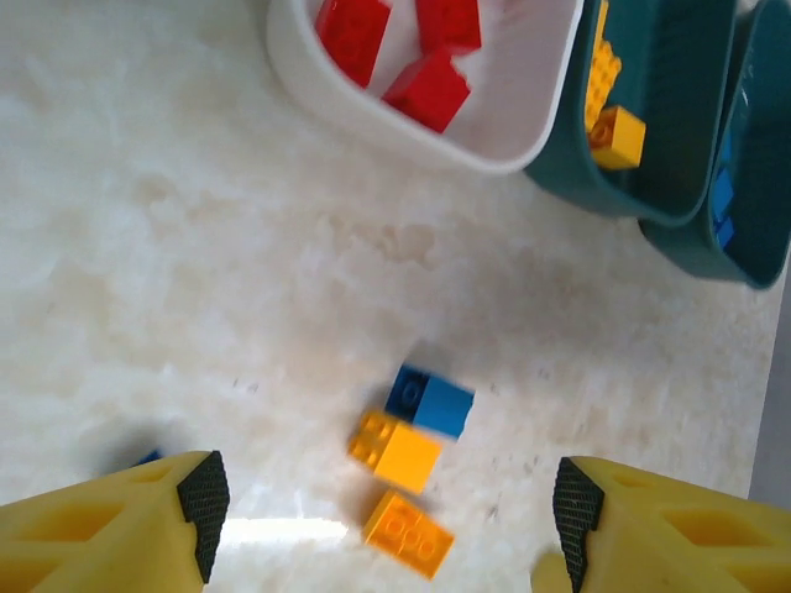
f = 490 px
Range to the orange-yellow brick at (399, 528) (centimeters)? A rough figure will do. 29 centimetres
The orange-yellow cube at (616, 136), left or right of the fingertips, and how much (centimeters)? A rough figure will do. 17 centimetres to the right
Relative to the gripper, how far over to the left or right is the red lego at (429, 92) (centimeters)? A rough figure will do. 2 centimetres to the right
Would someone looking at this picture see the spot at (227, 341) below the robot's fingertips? no
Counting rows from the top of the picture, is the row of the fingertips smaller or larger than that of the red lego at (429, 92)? larger
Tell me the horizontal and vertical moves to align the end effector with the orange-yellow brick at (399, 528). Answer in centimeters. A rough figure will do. 1 centimetre to the right, then 18 centimetres down
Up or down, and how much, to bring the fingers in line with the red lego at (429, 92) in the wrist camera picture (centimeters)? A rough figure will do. 6 centimetres up
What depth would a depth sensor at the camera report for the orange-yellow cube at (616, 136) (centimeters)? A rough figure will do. 36 centimetres
